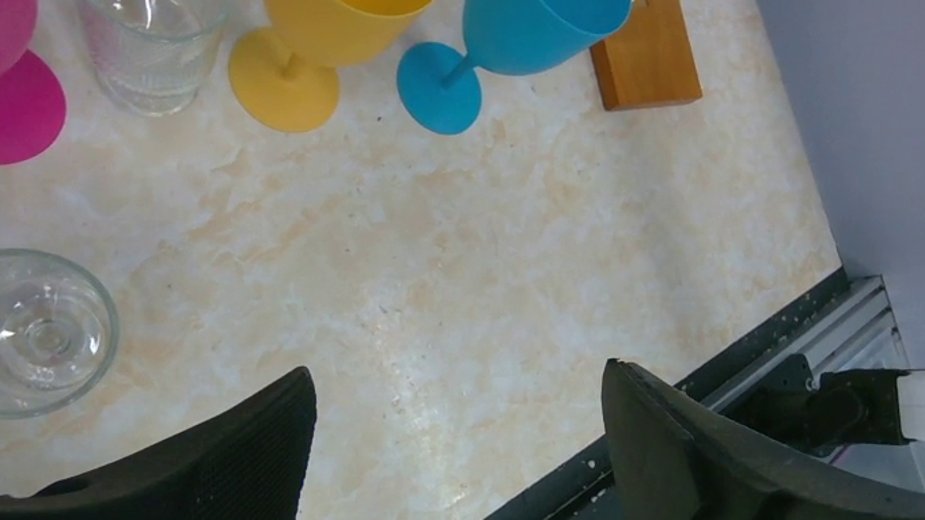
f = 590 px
Straight-line range from the fingertips to the yellow goblet located at <338, 15>: 8 inches.
Counting only the direction the gripper points, the blue goblet located at <538, 16> is ahead of the jaw tips by 9 inches.
To bring the tool in line with the blue goblet located at <538, 16>, nudge it right.
